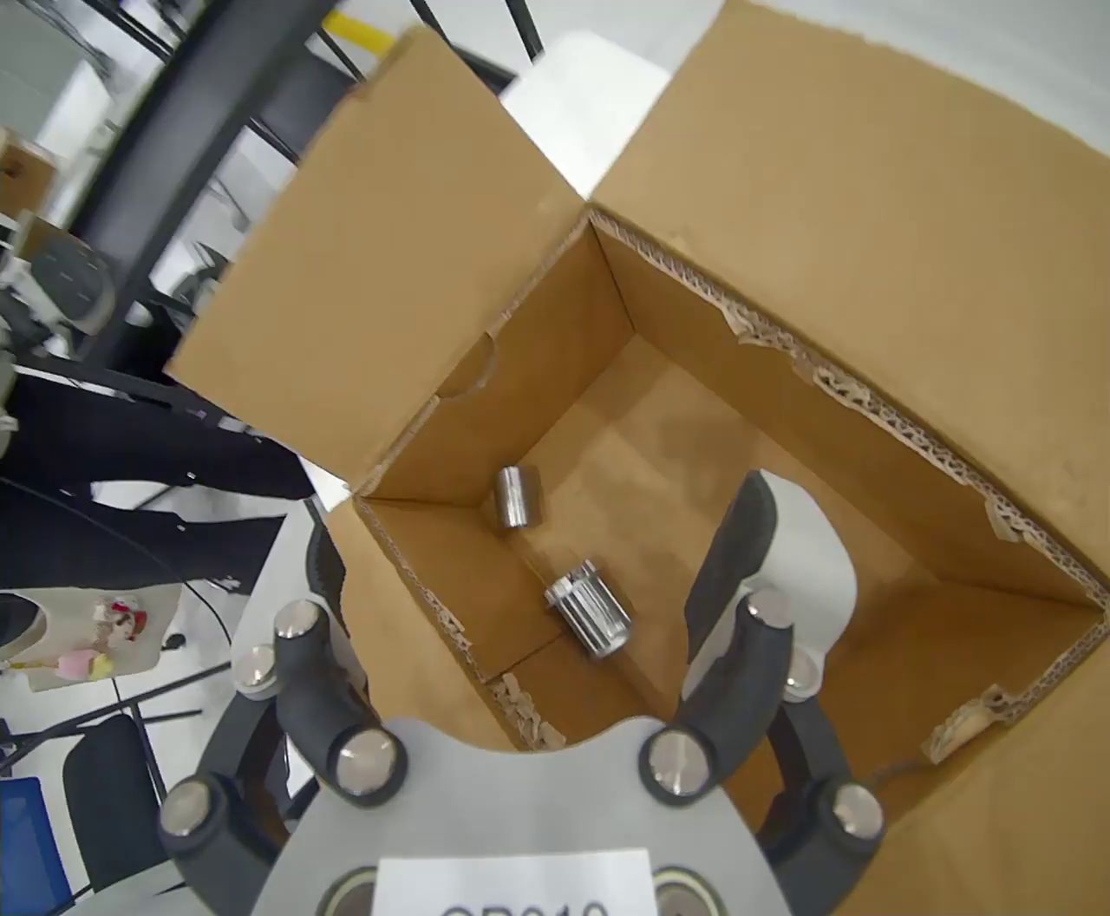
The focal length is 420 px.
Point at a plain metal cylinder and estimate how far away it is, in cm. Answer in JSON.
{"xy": [514, 485], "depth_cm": 37.0}
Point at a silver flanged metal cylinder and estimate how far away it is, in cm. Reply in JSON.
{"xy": [579, 596], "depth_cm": 31.8}
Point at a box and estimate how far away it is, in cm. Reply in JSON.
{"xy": [838, 268], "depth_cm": 17.7}
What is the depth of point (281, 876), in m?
0.047
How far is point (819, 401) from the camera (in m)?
0.204
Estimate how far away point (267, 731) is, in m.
0.075
